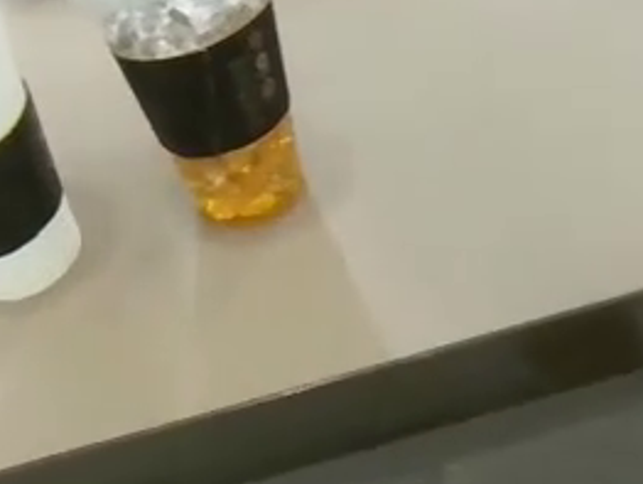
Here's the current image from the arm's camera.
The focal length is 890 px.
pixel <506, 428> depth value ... 32.4 cm
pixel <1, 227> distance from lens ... 39.4 cm
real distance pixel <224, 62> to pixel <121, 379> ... 14.3 cm
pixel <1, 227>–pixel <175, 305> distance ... 9.0 cm
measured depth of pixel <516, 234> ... 39.8 cm
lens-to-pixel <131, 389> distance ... 37.7 cm
